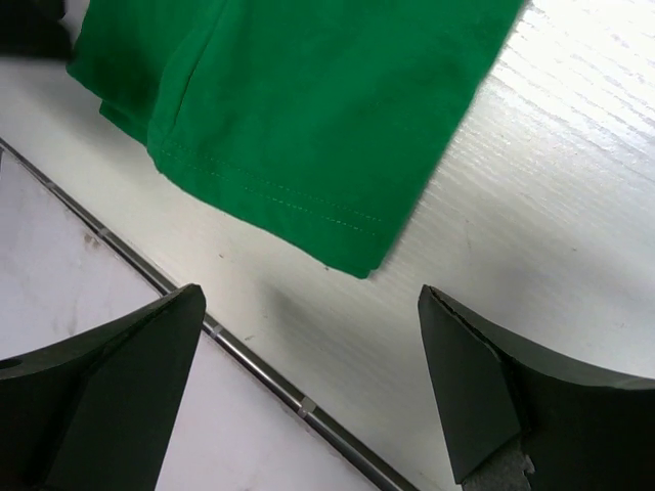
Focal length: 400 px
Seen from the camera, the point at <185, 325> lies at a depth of 5 inches.
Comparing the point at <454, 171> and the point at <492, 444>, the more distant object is the point at <454, 171>.
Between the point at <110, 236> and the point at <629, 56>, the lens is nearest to the point at <629, 56>.
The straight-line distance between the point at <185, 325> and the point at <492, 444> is 4 inches.
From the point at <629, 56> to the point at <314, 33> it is 4 inches.
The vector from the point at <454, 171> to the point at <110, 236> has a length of 8 inches.
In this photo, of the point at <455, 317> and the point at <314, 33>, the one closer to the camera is the point at <455, 317>.
